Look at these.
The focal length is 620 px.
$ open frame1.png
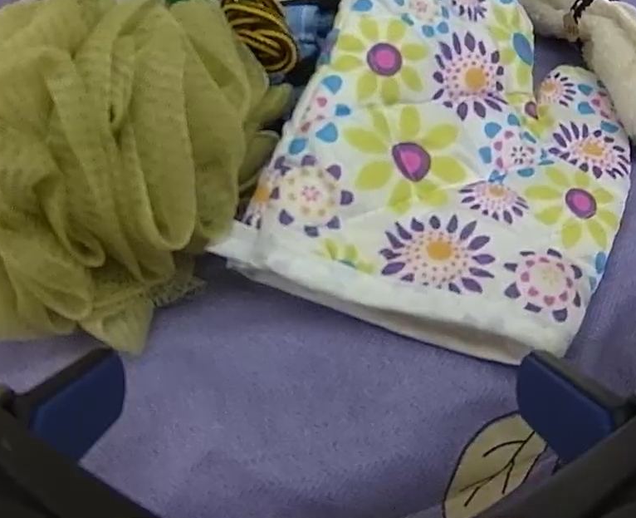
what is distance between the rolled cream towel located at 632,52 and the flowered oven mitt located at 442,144 104 mm
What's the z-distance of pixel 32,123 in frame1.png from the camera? 148 mm
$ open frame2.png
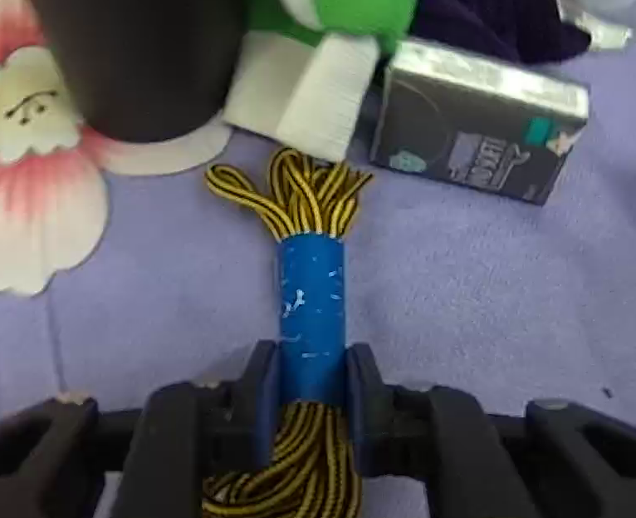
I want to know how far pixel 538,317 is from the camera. 189 mm
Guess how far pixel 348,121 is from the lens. 172 mm
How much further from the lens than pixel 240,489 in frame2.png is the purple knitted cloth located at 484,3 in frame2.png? 55 mm
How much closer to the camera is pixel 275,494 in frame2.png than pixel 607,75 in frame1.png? 100 mm
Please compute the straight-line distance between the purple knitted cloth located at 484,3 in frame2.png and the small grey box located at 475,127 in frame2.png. 51 mm
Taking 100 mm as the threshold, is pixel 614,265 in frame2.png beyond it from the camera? Yes
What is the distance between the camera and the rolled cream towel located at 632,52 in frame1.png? 229 mm
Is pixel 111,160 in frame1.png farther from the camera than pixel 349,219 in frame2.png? No
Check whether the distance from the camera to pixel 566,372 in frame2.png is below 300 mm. Yes
